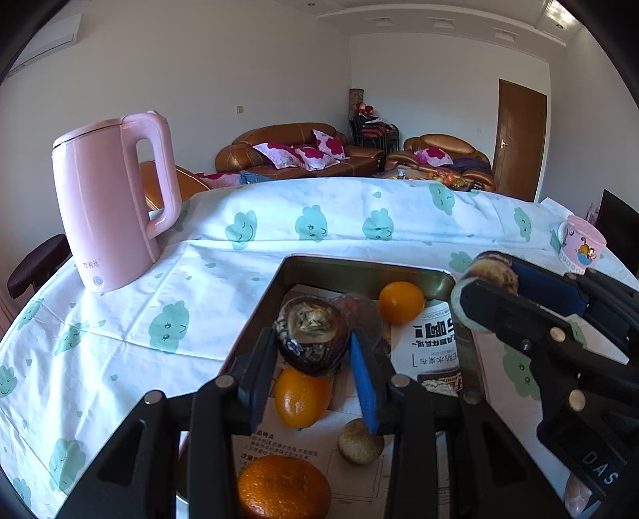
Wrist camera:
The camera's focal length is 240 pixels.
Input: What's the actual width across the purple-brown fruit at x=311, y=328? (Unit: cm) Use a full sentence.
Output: The real-world width of the purple-brown fruit at x=311, y=328 is close to 3.7 centimeters.
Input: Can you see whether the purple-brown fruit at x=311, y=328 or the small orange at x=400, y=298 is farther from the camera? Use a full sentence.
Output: Checking the purple-brown fruit at x=311, y=328 against the small orange at x=400, y=298, the farther from the camera turns out to be the small orange.
